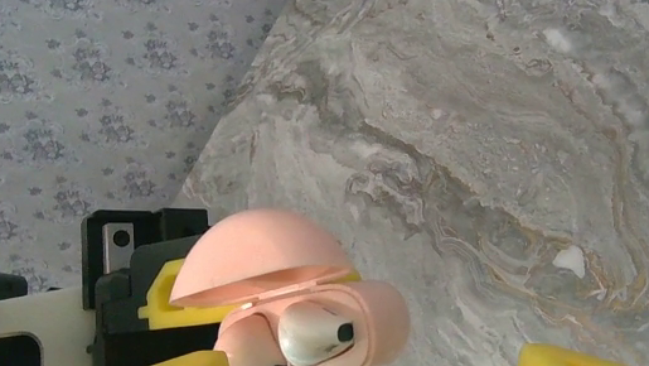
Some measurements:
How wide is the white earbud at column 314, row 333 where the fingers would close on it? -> The white earbud at column 314, row 333: about 1.5 centimetres.
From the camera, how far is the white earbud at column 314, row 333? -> It's roughly 10.1 centimetres from the lens.
